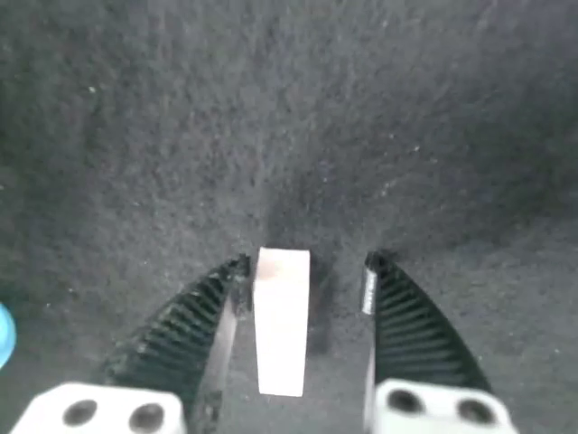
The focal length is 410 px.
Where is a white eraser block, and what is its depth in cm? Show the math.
Location: (282, 320)
Edges: (255, 321), (307, 322)
Apparent size = √((307 - 255)² + (322 - 321)²) = 52 px
Actual size ≈ 1.6 cm
Distance = focal length × actual size / apparent size = 410 × 1.6 / 52 = 12.6 cm
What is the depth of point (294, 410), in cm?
18.2
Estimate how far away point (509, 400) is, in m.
0.163
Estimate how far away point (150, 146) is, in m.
0.111
